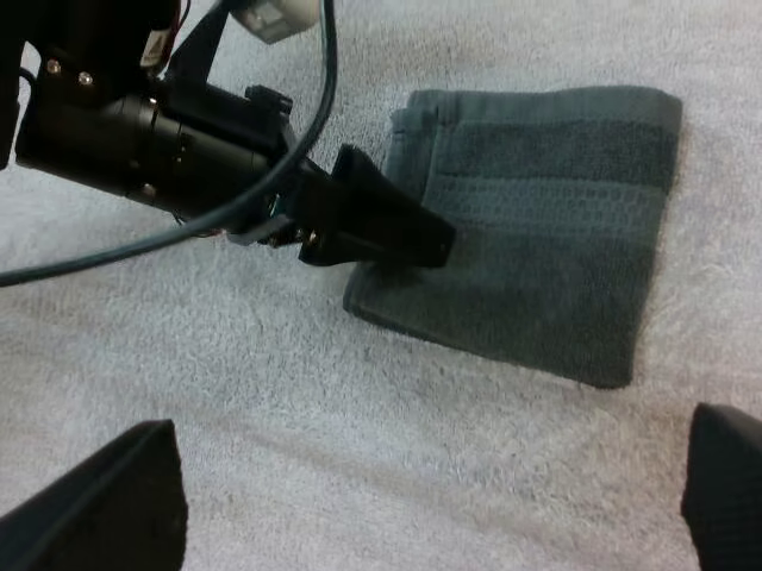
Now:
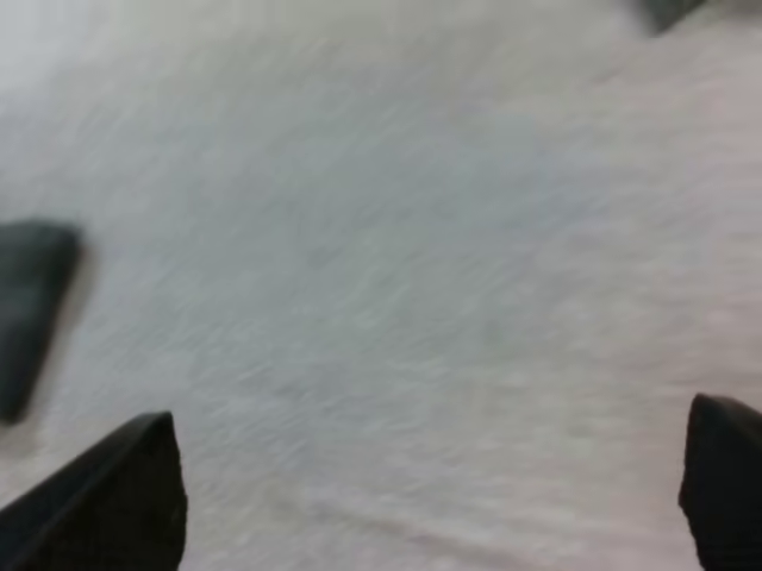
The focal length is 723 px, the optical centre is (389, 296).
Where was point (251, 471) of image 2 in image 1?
[331, 316]
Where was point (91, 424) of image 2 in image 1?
[159, 269]
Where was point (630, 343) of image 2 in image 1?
[743, 191]
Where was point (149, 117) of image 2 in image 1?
out of view
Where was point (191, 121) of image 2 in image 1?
out of view
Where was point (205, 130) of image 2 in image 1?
out of view
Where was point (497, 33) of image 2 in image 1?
out of view
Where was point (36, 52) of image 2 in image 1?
out of view
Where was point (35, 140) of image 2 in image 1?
out of view
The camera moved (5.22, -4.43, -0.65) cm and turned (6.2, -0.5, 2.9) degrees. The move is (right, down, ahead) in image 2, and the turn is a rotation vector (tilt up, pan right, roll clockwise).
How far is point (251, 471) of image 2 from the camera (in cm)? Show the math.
Match in image 1: (331, 316)
Lens distortion: small
Corrected for the turn = (331, 316) rotated by (-6.2, 0.5, -2.9) degrees = (340, 398)
Disparity in x = 340 − 251 = 89 px
Pixels from centre = 340 − 389 = -49 px
Depth = (focal length × move right − pixels from centre × move ahead) / disparity = (723 × 5.22 − (-49) × (-0.65)) / 89 = (3774.06 − 31.85) / 89 = 3742.21 / 89 = 42.0 cm
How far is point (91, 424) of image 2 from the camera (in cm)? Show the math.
Match in image 1: (159, 269)
Lens distortion: small
Corrected for the turn = (159, 269) rotated by (-6.2, 0.5, -2.9) degrees = (166, 359)
Disparity in x = 166 − 91 = 75 px
Pixels from centre = 166 − 389 = -223 px
Depth = (focal length × move right − pixels from centre × move ahead) / disparity = (723 × 5.22 − (-223) × (-0.65)) / 75 = (3774.06 − 144.95) / 75 = 3629.11 / 75 = 48.4 cm
